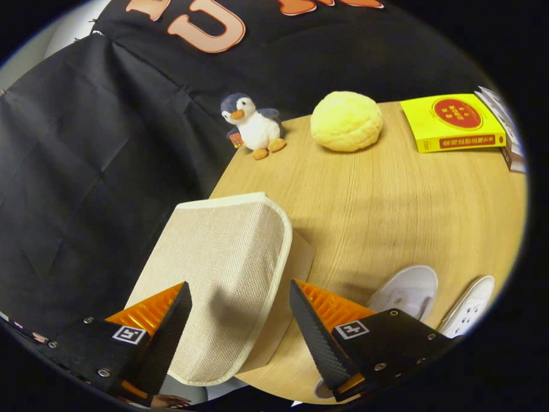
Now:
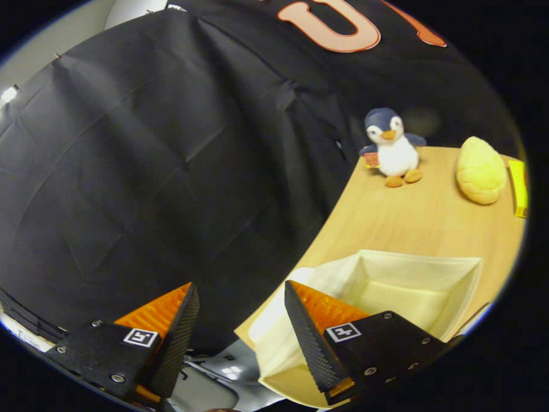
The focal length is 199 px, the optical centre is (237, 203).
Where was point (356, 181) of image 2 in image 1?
[233, 162]
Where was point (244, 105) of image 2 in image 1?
[146, 115]
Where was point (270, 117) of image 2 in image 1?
[169, 122]
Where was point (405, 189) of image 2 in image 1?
[271, 158]
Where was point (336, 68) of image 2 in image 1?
[220, 66]
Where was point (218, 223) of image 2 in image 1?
[136, 219]
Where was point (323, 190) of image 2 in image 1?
hidden
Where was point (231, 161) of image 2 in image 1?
[138, 165]
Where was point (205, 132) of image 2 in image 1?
[114, 144]
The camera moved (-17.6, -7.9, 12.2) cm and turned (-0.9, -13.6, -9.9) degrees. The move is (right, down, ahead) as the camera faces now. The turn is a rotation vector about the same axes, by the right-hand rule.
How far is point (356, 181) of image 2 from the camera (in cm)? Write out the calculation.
Same point in image 1: (233, 162)
Lens distortion: too large to triangulate
Depth by eye: about 52.5 cm
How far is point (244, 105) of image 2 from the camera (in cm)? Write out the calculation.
Same point in image 1: (146, 115)
Lens distortion: too large to triangulate
Depth by eye: about 73.5 cm
